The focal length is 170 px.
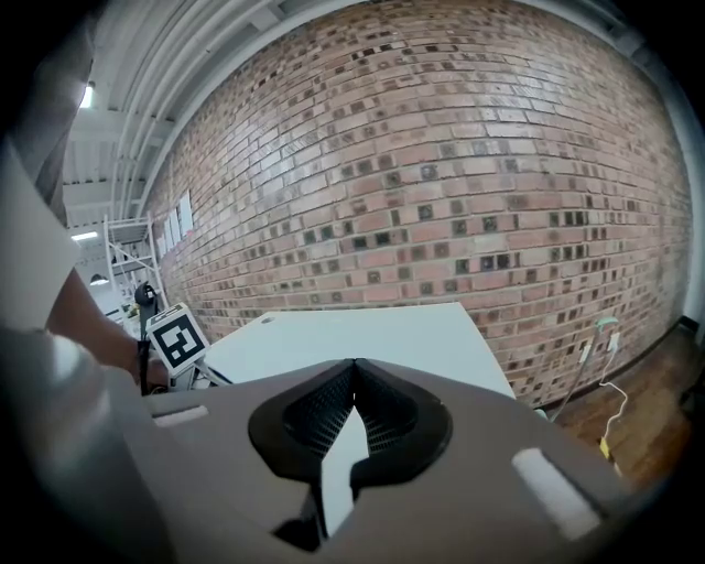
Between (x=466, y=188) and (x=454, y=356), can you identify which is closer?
(x=454, y=356)

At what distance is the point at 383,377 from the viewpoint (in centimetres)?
7.9

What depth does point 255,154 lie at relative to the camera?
22.97 inches

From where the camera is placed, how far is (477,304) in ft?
1.550

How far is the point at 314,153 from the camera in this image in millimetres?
513

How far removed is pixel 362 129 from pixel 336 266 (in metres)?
0.488

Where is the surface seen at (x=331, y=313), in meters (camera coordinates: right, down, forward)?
(-0.088, 0.132, 0.607)

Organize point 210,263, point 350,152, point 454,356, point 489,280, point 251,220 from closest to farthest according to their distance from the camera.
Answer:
point 454,356 < point 489,280 < point 350,152 < point 251,220 < point 210,263

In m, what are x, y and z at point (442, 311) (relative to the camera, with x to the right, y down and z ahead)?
(0.256, 0.097, 0.448)

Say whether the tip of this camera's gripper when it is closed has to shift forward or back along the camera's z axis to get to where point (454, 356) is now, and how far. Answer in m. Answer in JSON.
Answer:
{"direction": "forward", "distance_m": 0.158}

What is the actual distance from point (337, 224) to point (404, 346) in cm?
43.3

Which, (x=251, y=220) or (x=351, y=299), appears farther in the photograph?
(x=251, y=220)

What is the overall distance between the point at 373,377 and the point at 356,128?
67.3 cm

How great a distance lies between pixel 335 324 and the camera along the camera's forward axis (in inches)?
19.93

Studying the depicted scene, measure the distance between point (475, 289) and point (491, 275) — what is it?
0.069 meters

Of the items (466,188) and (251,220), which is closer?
(466,188)

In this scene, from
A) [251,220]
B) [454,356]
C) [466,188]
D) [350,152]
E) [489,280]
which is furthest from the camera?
[251,220]

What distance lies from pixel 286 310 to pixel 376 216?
0.555 metres

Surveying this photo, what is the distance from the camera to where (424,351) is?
0.300 m

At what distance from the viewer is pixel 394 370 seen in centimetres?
8.7

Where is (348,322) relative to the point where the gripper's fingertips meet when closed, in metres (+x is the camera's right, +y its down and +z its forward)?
(-0.012, 0.085, 0.401)

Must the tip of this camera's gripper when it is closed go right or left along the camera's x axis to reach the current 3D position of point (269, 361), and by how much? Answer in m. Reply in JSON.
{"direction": "left", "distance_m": 0.202}

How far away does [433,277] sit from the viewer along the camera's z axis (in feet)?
1.642

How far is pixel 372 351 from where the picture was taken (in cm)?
33.9

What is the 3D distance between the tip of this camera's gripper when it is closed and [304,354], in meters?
0.318

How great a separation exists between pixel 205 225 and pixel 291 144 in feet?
2.464

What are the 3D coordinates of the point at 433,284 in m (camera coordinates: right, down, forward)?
(0.254, 0.021, 0.506)
